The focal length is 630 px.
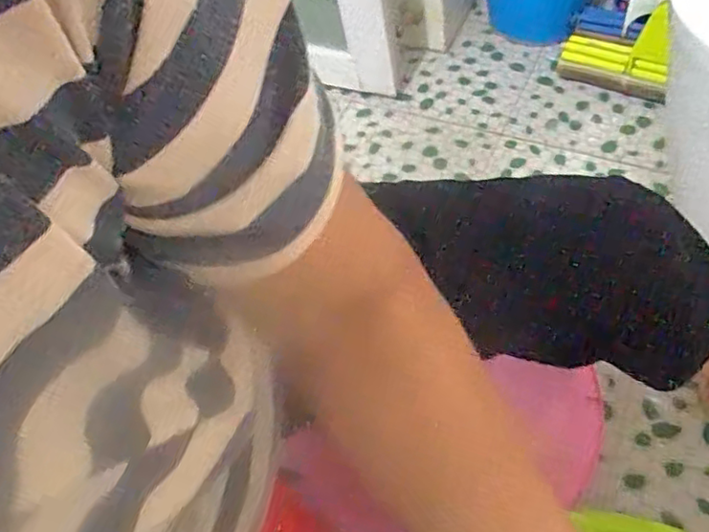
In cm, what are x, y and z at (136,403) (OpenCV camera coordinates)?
(-7.4, 4.6, 23.1)

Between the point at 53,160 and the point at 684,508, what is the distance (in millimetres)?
777

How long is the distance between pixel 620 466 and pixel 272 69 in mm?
717

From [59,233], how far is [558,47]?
1160 millimetres

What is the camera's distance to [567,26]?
1.201m

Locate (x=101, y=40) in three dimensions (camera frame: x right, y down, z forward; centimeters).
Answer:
(-6.4, -5.8, 16.2)

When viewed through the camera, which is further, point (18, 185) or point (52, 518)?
point (52, 518)

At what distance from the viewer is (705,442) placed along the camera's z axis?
0.731 metres

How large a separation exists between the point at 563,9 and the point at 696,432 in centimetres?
82.7

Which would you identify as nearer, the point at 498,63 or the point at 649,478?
the point at 649,478

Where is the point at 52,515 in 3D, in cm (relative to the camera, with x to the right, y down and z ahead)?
(-9.1, 7.5, 20.9)

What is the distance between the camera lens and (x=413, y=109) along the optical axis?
1148mm

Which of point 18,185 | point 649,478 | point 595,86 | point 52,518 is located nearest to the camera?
point 18,185

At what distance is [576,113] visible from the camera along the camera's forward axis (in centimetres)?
108.3

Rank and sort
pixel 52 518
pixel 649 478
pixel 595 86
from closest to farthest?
pixel 52 518 → pixel 649 478 → pixel 595 86

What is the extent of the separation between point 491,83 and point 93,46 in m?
1.089

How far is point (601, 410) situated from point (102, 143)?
733 mm

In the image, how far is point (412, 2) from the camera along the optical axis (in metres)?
1.163

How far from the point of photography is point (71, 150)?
17.0 centimetres

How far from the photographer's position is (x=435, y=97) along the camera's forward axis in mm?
1155

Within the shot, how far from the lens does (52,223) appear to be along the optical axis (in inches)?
6.83

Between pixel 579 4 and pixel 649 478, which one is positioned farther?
pixel 579 4

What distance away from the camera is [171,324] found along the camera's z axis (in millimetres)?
243
